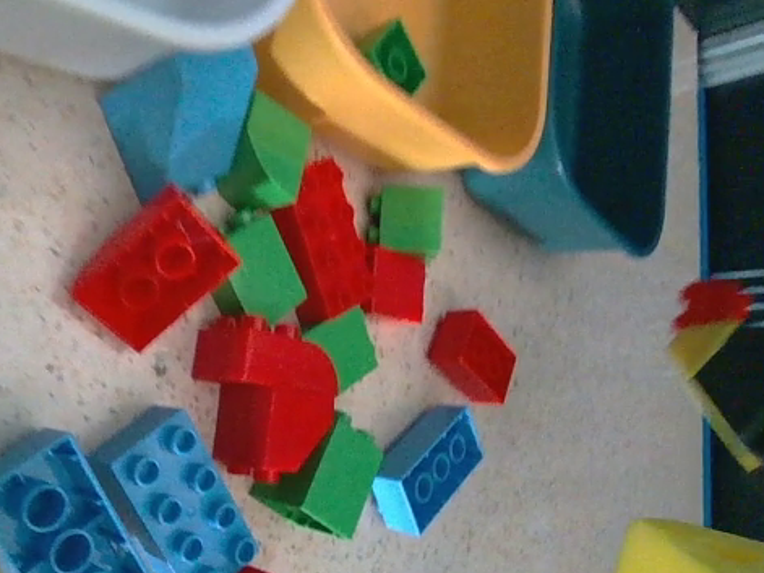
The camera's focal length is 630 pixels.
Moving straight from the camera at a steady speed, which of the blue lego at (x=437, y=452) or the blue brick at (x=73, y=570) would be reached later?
the blue lego
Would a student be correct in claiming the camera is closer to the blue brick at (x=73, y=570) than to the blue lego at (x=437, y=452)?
yes
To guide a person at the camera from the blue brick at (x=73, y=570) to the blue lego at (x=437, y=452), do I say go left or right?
right
